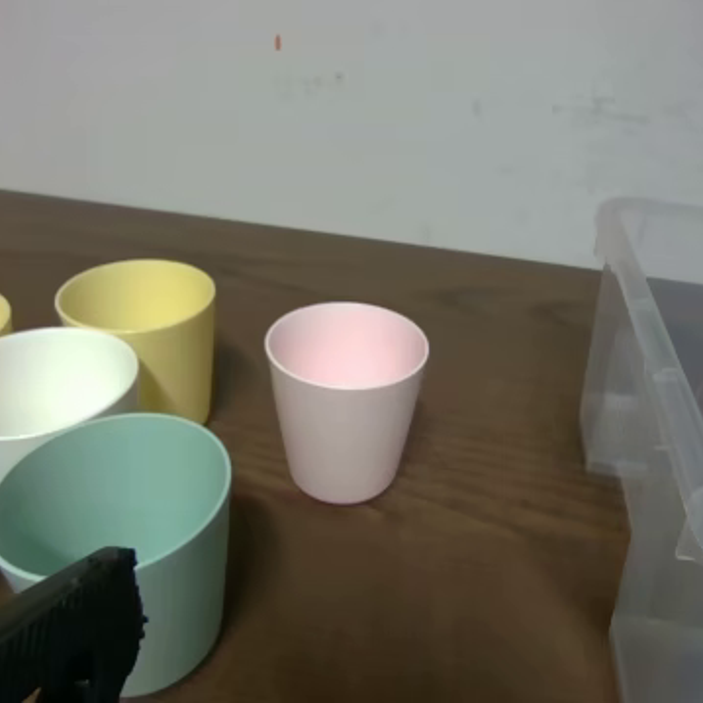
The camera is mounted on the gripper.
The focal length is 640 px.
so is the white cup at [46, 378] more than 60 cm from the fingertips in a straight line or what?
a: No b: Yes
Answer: a
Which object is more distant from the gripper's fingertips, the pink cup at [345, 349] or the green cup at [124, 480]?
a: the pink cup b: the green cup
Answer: a
